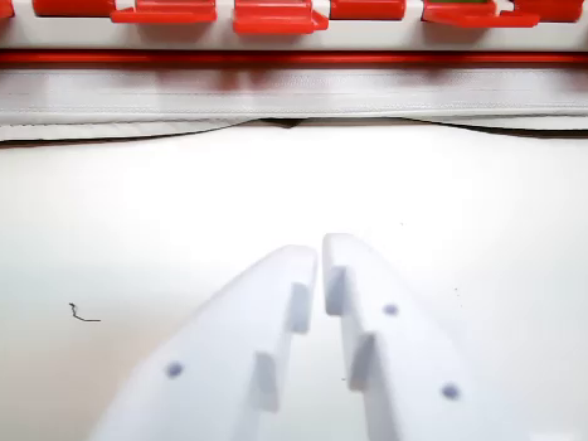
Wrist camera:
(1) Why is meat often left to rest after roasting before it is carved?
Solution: Resting lets the juices settle back through the meat so that fewer run out when it is cut.
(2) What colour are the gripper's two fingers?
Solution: The gripper's fingers are white.
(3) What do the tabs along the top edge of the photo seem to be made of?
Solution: Shiny plastic
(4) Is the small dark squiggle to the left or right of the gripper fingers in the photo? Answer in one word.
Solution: Left
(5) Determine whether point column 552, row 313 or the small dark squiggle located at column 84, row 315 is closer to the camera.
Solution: small dark squiggle located at column 84, row 315
